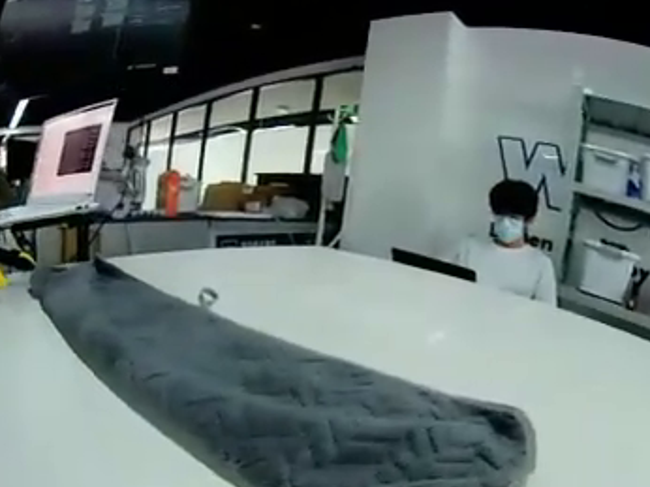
Q: Give me the range from the camera to the spot at (521, 36). Give it in m.
A: approximately 2.37 metres
Q: which of the spot at (391, 141) and the spot at (517, 87) does the camera see from farther away
A: the spot at (391, 141)
Q: Does the spot at (474, 232) lie beyond 1 metre of the camera?
A: yes
Q: Estimate depth: the spot at (183, 188). Give it in m.
A: approximately 2.72 metres
Q: how much deeper in the frame is the spot at (416, 21) than the spot at (637, 220)
Give it in m.
A: approximately 1.03 metres
Q: If you measured straight from the spot at (416, 21) to the spot at (391, 141) with a ruler, what would you get, in m?
A: approximately 1.13 metres
